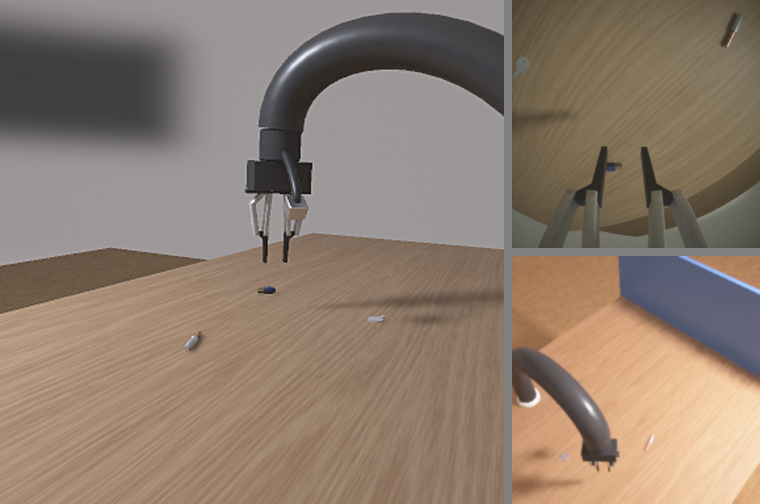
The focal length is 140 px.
If you measured from the camera, would the key at pixel x=521, y=66 or the plug at pixel x=613, y=167 be closer?
The key

Is the point at x=741, y=106 at less than 8.9 centimeters from the camera?
No

How far does the point at x=602, y=44 sit from the key at pixel x=521, y=66?
12.9 centimeters

Estimate the distance between the camera and the point at x=583, y=108.
19.2 centimeters

